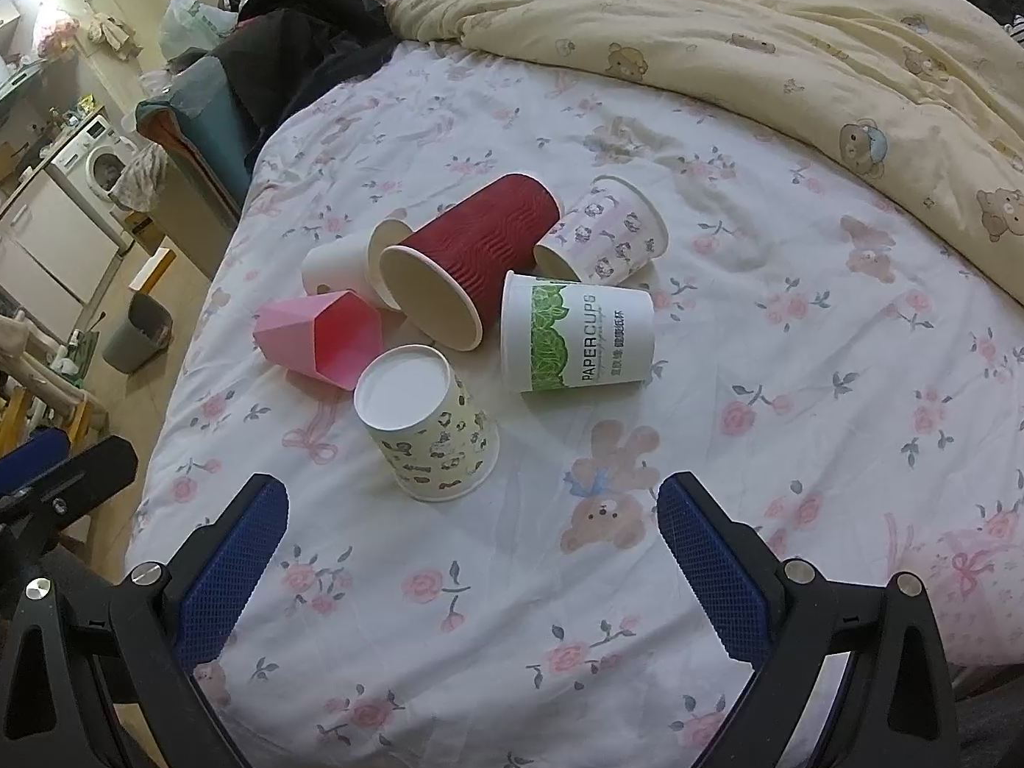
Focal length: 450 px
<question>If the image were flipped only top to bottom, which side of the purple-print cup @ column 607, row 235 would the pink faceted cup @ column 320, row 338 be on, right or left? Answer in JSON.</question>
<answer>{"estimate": "left"}</answer>
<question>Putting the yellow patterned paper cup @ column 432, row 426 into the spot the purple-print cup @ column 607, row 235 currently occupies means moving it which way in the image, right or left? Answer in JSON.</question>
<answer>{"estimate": "right"}</answer>
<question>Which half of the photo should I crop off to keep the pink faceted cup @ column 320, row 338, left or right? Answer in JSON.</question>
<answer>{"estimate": "right"}</answer>
